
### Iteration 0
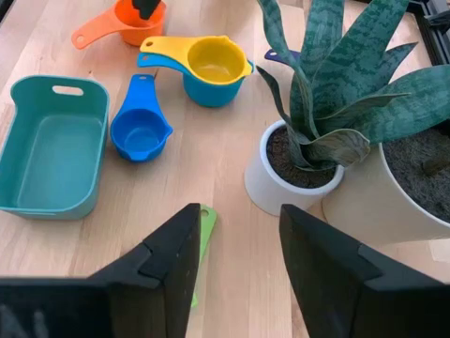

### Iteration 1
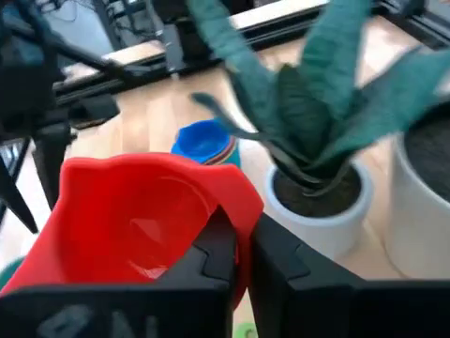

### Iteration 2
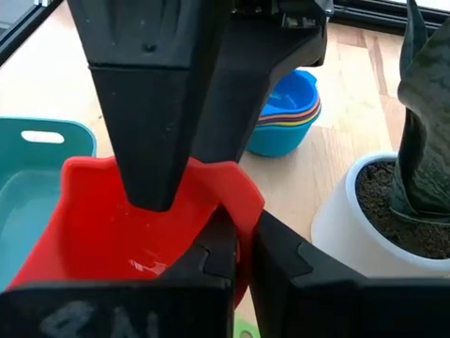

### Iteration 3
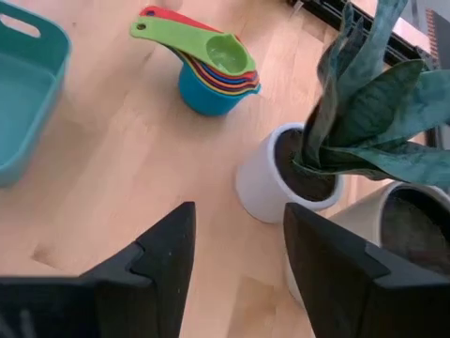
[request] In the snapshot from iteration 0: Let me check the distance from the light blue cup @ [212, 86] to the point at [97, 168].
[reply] 17.7 centimetres.
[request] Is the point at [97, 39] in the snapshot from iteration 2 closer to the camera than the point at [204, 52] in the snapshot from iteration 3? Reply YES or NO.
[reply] YES.
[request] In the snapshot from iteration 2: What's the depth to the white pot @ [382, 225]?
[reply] 21.6 centimetres.
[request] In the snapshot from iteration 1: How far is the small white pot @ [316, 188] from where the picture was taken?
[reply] 26.1 centimetres.
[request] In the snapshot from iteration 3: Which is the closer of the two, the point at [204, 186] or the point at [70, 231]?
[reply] The point at [70, 231].
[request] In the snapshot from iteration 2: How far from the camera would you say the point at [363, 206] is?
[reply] 22.3 centimetres.
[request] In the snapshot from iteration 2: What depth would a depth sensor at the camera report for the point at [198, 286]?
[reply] 3.4 centimetres.
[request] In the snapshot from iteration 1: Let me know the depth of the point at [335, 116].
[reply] 21.1 centimetres.
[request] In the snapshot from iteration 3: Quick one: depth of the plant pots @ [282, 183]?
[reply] 29.2 centimetres.
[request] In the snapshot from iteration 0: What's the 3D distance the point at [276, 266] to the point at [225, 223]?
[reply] 7.4 centimetres.
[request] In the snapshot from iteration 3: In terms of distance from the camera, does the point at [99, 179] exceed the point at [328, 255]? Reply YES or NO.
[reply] YES.
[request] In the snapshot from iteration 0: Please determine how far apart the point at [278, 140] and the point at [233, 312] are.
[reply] 19.0 centimetres.
